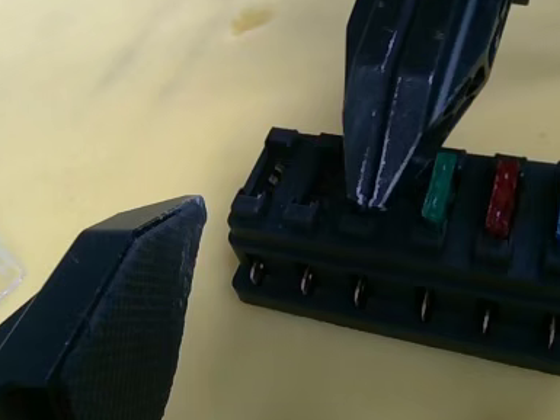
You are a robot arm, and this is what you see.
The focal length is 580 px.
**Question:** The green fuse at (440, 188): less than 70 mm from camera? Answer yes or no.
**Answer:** no

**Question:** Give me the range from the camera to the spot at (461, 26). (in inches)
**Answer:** 4.7 in

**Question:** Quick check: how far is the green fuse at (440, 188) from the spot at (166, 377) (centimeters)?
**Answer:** 7.8 cm

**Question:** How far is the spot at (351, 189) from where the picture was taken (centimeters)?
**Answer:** 13.3 cm

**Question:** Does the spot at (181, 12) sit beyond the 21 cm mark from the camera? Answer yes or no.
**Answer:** yes

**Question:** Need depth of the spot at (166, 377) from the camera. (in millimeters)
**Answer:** 86 mm

